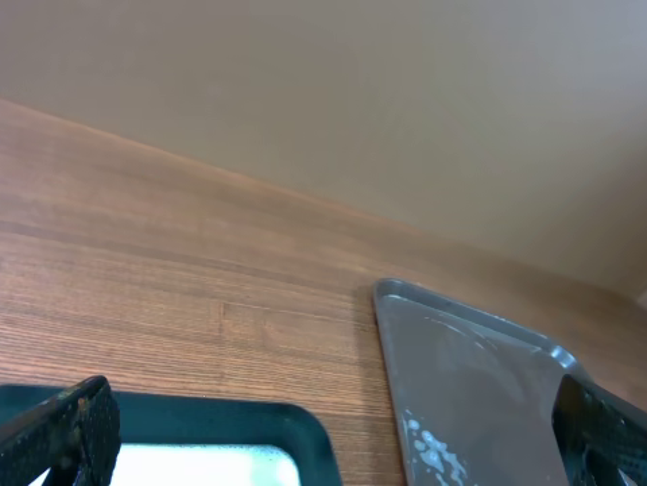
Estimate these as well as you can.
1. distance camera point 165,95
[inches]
21.2 inches from the camera.
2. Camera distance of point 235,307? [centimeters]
It's roughly 37.9 centimeters from the lens.
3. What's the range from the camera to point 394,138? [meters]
0.635 meters, roughly.
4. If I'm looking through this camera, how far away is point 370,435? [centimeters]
Point 370,435 sits about 32.3 centimeters away.
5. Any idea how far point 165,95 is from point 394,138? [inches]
They're about 12.3 inches apart.
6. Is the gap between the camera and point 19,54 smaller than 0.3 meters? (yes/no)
No
